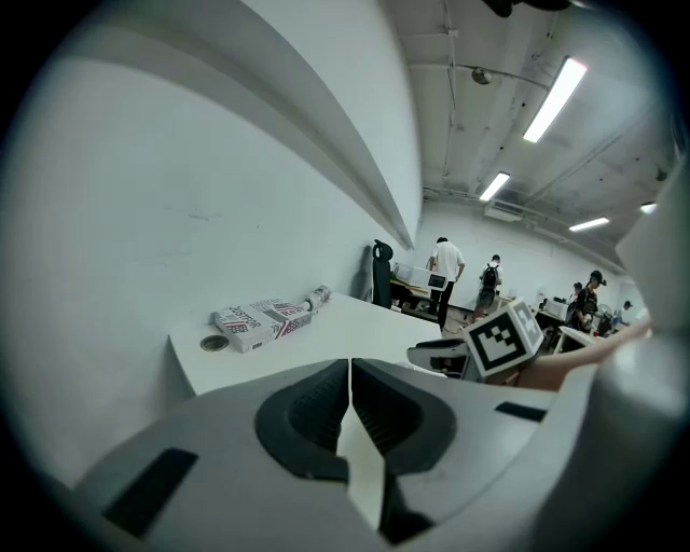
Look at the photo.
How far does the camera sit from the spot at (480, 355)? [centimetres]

I'd say 15.0 cm.

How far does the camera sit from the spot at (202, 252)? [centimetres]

I'd say 32.6 cm.

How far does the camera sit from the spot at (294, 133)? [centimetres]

I'd say 45.9 cm.

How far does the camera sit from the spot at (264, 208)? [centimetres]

I'd say 46.2 cm.

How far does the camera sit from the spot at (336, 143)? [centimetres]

I'd say 62.1 cm.

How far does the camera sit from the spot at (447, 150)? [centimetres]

I'd say 225.5 cm.

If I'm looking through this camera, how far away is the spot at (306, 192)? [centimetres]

Roughly 60.6 cm.

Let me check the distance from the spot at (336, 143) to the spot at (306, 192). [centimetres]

Estimated: 28.9 cm.

